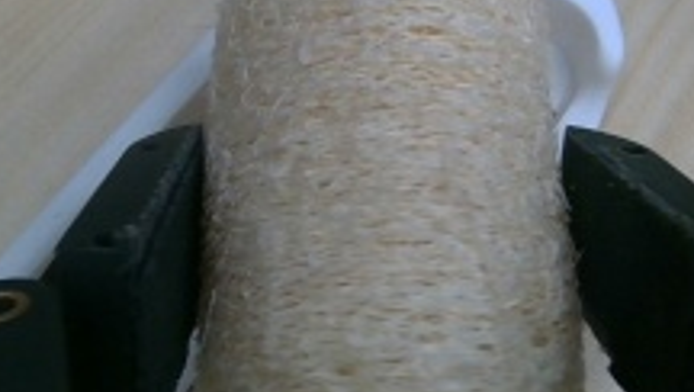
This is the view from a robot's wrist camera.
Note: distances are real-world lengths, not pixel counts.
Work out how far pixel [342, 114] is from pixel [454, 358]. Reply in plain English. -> Estimated: 0.027 m.
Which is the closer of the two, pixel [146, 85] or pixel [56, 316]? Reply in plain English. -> It looks like pixel [56, 316] is nearer.
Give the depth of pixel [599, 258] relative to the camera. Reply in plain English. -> It's 0.086 m away.
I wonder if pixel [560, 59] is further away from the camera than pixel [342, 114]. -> yes
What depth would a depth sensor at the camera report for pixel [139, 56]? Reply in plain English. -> Approximately 0.136 m.
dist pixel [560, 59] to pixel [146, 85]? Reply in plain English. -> Around 0.080 m, point to point.
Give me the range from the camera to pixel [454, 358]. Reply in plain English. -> Around 0.067 m.
